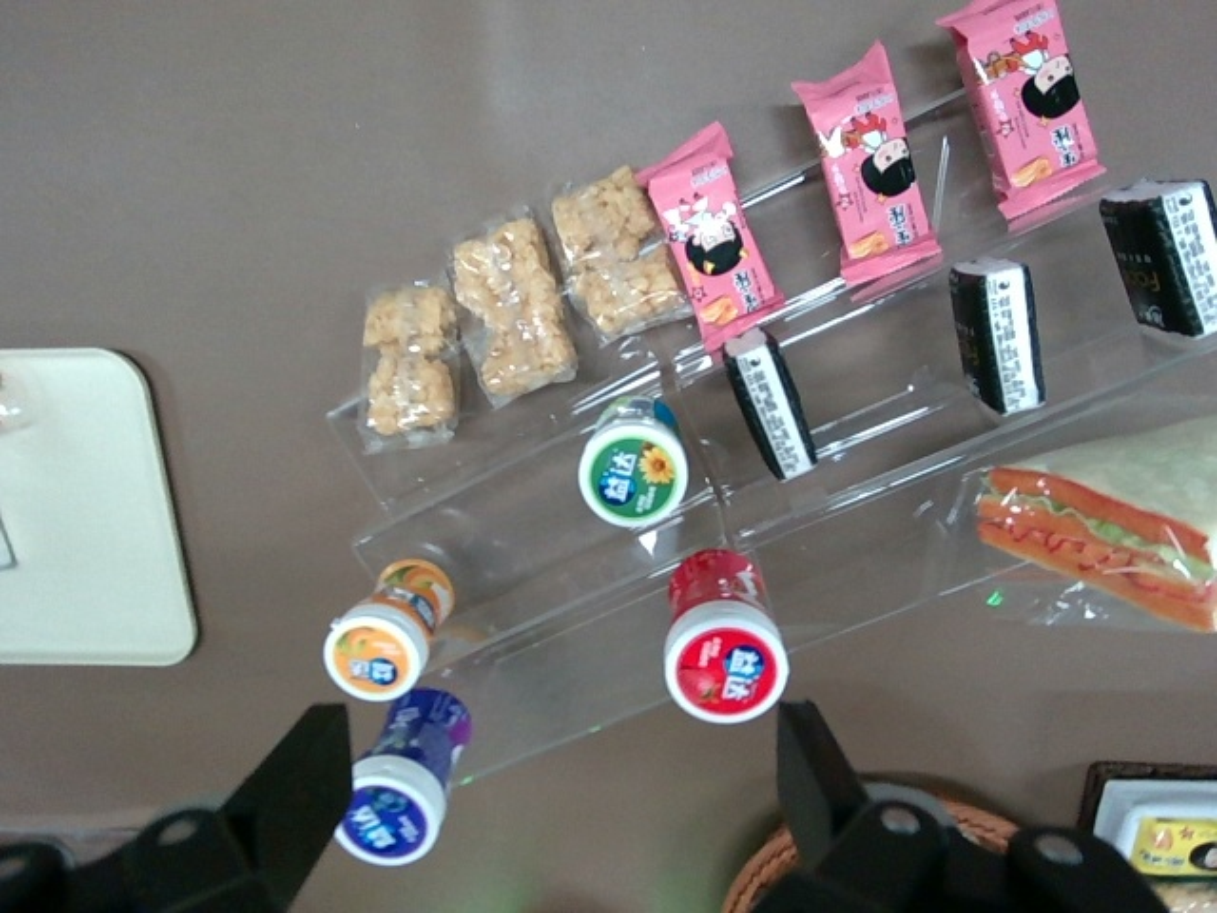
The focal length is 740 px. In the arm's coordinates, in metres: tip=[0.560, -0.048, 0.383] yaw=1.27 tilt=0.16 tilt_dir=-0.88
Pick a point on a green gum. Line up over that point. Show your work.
Green gum: pixel (634, 470)
Where the gripper would land: (637, 449)
Offset right in the image: about -0.002 m
Offset up in the image: about -0.011 m
Image right, in the arm's axes = (cos(yaw), sin(yaw)) = (cos(1.27), sin(1.27)) = (0.296, 0.955)
Image up, in the arm's axes = (-sin(yaw), cos(yaw)) = (-0.955, 0.296)
Move = offset right * image right + offset up * image up = -0.002 * (0.296, 0.955) + (-0.011) * (-0.955, 0.296) = (0.010, -0.005) m
Target = tip + move = (0.560, -0.048) + (0.010, -0.005) = (0.570, -0.053) m
Distance to move = sqrt(0.010^2 + (-0.005)^2) = 0.011 m
Lined up before the move (within 0.02 m)? 0.011 < 0.02, so yes
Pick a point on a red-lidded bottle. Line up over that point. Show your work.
Red-lidded bottle: pixel (723, 653)
Where the gripper would land: (637, 449)
Offset right in the image: about 0.041 m
Offset up in the image: about -0.078 m
Image right, in the arm's axes = (cos(yaw), sin(yaw)) = (cos(1.27), sin(1.27)) = (0.296, 0.955)
Image up, in the arm's axes = (-sin(yaw), cos(yaw)) = (-0.955, 0.296)
Move = offset right * image right + offset up * image up = 0.041 * (0.296, 0.955) + (-0.078) * (-0.955, 0.296) = (0.087, 0.016) m
Target = tip + move = (0.560, -0.048) + (0.087, 0.016) = (0.647, -0.032) m
Distance to move = sqrt(0.087^2 + 0.016^2) = 0.088 m
Lined up before the move (within 0.02 m)? 0.088 >= 0.02, so no
